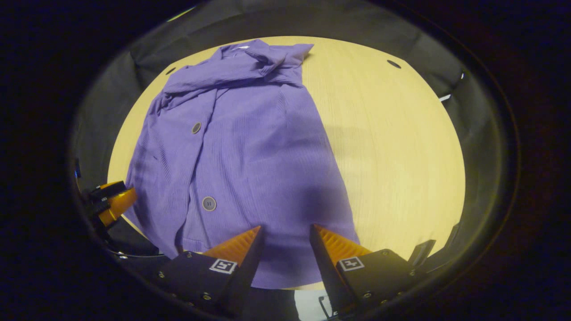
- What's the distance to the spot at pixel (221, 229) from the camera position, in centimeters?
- 13.0cm
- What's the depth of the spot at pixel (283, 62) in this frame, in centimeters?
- 19.2cm
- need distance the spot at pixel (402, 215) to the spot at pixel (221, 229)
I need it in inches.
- 8.7in
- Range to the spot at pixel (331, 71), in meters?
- 0.220m
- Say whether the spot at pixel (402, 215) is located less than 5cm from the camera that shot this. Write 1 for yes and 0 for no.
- 0
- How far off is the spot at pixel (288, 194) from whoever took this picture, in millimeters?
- 138mm
